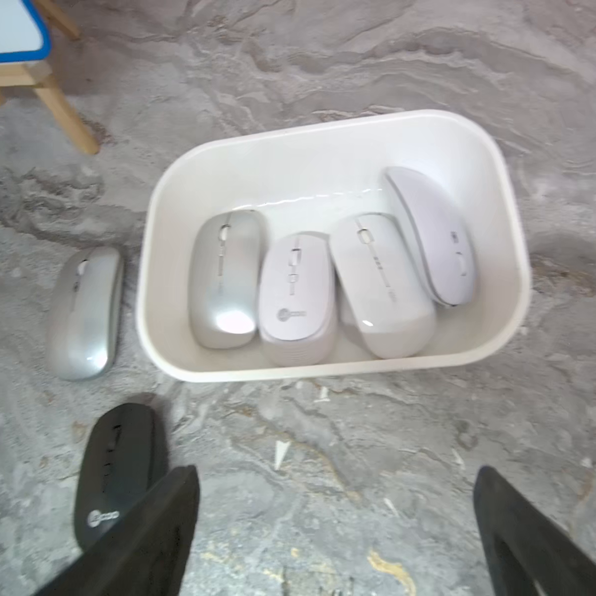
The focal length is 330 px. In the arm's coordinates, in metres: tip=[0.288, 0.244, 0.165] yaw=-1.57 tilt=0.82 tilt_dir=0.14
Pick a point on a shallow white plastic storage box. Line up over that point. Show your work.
Shallow white plastic storage box: pixel (327, 372)
Where the gripper would land: (370, 446)
Gap right in the picture ~ -0.021 m
Gap up in the picture ~ 0.041 m
Picture right, in the arm's axes = (cos(yaw), sin(yaw)) = (cos(-1.57), sin(-1.57)) = (0.001, -1.000)
Picture up, in the arm's axes = (-sin(yaw), cos(yaw)) = (1.000, 0.001)
Move = gap right * picture right + gap up * picture up = -0.021 * (0.001, -1.000) + 0.041 * (1.000, 0.001) = (0.041, 0.021) m
New position = tip + move = (0.288, 0.244) + (0.041, 0.021) = (0.329, 0.265) m
Length of the move = sqrt(0.041**2 + 0.021**2) = 0.046 m
Already lined up (within 0.02 m)? 0.046 >= 0.02, so no
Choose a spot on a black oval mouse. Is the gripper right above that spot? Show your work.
Black oval mouse: pixel (118, 474)
Where the gripper would land: (370, 446)
Gap right in the picture ~ -0.171 m
Gap up in the picture ~ -0.018 m
Picture right, in the arm's axes = (cos(yaw), sin(yaw)) = (cos(-1.57), sin(-1.57)) = (0.001, -1.000)
Picture up, in the arm's axes = (-sin(yaw), cos(yaw)) = (1.000, 0.001)
Move = gap right * picture right + gap up * picture up = -0.171 * (0.001, -1.000) + (-0.018) * (1.000, 0.001) = (-0.018, 0.171) m
New position = tip + move = (0.288, 0.244) + (-0.018, 0.171) = (0.270, 0.415) m
Length of the move = sqrt((-0.018)**2 + 0.171**2) = 0.172 m
Lined up (within 0.02 m)? 0.172 >= 0.02, so no
